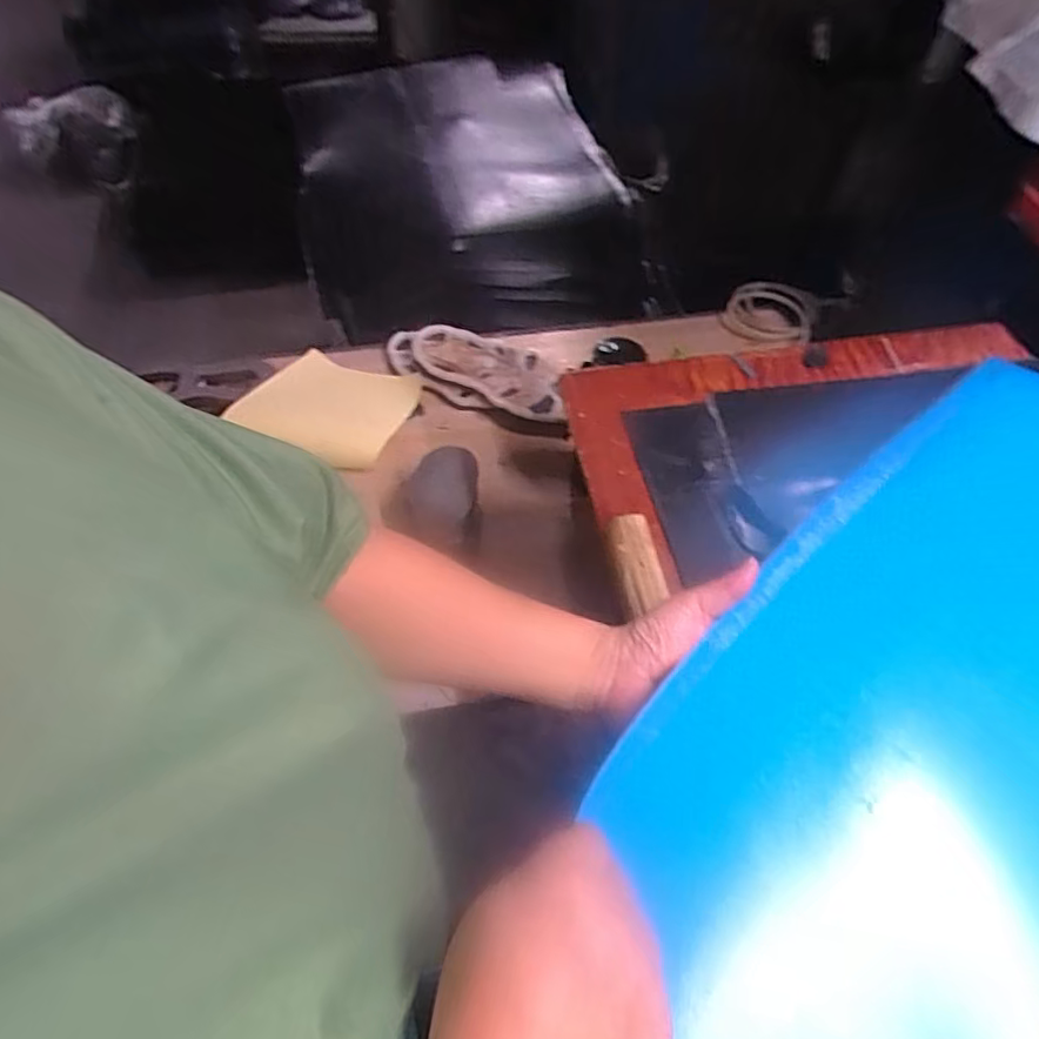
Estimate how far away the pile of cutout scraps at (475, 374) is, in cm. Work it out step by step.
Edges: (385, 350), (561, 398)
Physical size: about 27.1 cm
Size in pixels = sqrt((561 - 385)^2 + (398 - 350)^2) = 182 px
Focal length: about 680 px
Distance from the camera = focal length * physical size / size in pixels = 680 * 27.1 / 182 = 101.3 cm
